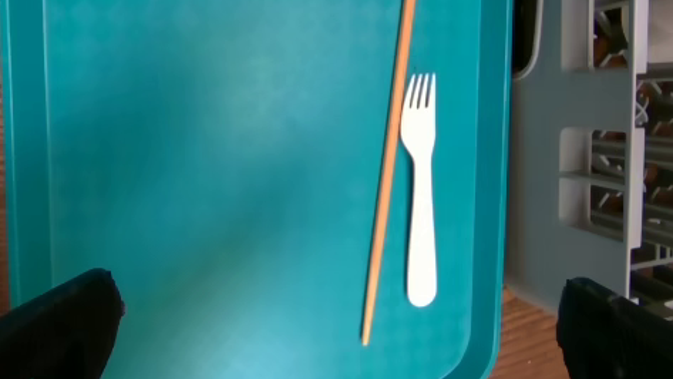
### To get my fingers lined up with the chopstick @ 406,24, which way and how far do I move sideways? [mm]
44 mm right

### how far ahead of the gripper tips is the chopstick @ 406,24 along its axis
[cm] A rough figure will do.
23 cm

